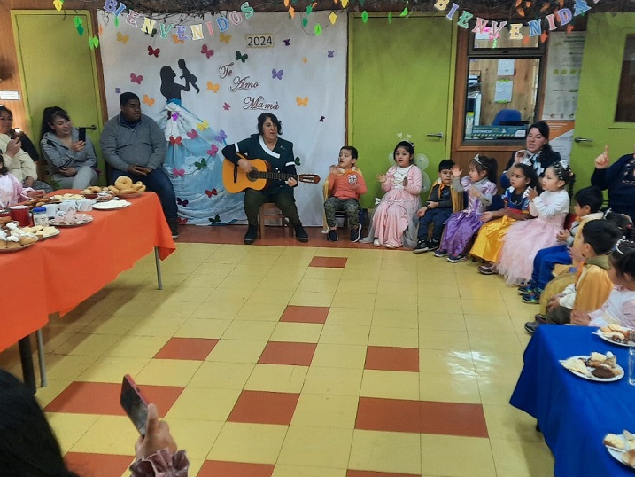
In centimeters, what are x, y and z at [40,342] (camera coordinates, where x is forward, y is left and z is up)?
(338, 157, -59)

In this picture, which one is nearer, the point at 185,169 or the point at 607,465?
the point at 607,465

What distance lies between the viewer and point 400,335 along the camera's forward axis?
13.1 feet

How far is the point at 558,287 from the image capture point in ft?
12.3

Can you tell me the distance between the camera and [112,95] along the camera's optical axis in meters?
6.92

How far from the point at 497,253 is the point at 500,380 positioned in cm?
208

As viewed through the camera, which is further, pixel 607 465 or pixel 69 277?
pixel 69 277

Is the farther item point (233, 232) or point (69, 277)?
point (233, 232)

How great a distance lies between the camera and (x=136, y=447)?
1277 millimetres

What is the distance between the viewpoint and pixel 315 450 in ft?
8.99

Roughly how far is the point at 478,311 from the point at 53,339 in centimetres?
302

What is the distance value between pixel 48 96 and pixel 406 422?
5.97 metres

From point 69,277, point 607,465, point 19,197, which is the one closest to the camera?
point 607,465

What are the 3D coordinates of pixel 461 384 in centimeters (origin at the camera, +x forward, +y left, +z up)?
(332, -83, -83)

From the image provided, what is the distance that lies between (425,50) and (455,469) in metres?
4.97

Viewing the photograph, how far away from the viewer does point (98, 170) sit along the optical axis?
23.1 ft

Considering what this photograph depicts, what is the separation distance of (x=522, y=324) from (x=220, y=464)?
2.42 m

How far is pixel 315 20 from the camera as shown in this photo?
21.4 feet

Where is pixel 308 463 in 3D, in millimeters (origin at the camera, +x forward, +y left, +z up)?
(2650, 40, -1023)

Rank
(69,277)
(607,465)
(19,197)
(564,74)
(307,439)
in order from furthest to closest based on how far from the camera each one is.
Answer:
(564,74) → (19,197) → (69,277) → (307,439) → (607,465)

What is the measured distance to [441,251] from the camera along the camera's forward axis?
581 centimetres

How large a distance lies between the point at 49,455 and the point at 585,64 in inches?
248

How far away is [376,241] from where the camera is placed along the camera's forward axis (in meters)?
6.22
